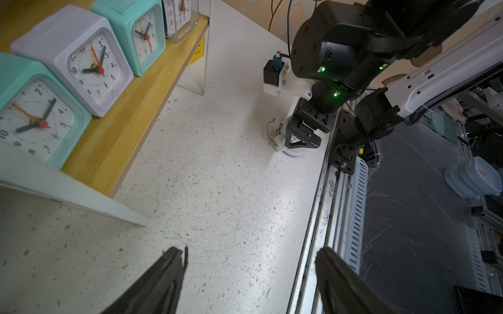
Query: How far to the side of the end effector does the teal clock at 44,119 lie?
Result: 15.4 centimetres to the left to line up with the teal clock at 44,119.
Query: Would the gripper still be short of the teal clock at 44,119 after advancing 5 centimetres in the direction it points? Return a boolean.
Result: true
